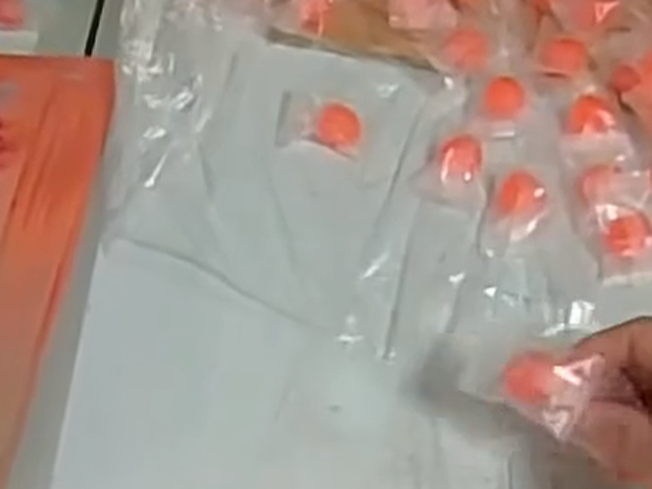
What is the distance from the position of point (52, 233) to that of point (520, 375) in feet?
0.694

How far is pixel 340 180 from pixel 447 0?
113mm

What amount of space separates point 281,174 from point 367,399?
0.123 m

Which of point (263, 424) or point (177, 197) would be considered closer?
point (263, 424)

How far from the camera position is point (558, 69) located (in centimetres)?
52.8

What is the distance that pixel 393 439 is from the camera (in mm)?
436

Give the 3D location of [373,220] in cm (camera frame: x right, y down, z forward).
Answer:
(2.2, -1.1, 49.3)

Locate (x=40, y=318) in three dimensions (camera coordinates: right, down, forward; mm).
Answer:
(-122, 32, 451)

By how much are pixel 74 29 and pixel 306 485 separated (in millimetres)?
283

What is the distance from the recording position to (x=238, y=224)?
1.601ft

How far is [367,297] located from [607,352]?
0.388ft

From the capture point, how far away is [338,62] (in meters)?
0.540

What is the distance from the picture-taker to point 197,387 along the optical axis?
0.451 meters

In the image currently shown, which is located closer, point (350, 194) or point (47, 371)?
point (47, 371)

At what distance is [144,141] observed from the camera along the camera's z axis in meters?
0.494

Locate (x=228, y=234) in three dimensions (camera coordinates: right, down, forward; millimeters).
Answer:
(-45, -5, 485)

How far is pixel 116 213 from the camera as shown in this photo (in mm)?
487

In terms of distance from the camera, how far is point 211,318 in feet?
1.526

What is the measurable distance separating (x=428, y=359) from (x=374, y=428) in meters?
0.039

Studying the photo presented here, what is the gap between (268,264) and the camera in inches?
18.83

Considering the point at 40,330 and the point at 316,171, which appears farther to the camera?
the point at 316,171
